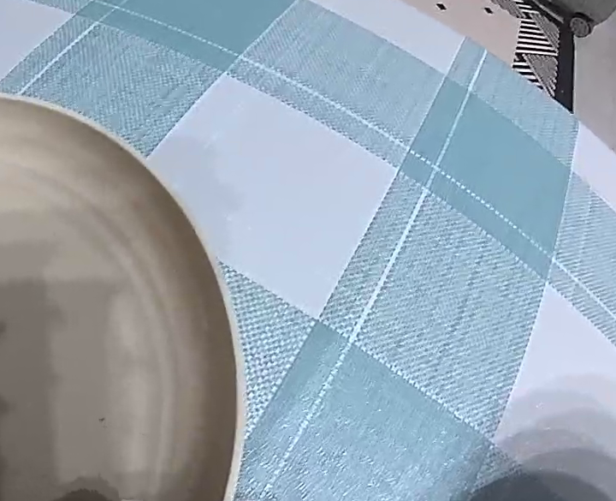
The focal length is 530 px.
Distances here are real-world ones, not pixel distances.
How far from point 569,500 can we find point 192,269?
7.01 inches

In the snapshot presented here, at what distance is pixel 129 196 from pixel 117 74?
0.099 metres

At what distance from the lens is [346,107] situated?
23.7 centimetres

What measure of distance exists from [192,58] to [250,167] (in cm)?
6.4

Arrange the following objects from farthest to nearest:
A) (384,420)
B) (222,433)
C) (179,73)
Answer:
(179,73), (384,420), (222,433)

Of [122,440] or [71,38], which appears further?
[71,38]

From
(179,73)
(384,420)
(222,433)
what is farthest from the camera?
(179,73)

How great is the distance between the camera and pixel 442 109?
0.256 meters

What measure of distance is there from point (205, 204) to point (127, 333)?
71mm

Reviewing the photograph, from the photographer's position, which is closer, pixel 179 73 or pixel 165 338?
pixel 165 338

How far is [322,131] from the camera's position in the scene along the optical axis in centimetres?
22.6

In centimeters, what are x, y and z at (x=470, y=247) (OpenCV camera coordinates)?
(7.2, -0.4, 22.4)

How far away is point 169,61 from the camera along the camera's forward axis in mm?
222

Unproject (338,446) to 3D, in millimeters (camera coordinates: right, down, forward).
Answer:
(12, 66, 172)

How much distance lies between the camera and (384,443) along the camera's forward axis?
177 mm

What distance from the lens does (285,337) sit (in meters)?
0.182

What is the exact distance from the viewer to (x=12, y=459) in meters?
0.117

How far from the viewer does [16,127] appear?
0.452 feet

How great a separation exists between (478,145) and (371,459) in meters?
0.163

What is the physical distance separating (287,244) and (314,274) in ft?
0.049

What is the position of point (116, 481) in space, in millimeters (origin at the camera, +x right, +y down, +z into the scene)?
(-49, 60, 120)

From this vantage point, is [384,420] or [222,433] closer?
[222,433]

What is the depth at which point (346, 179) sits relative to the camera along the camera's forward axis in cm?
21.9
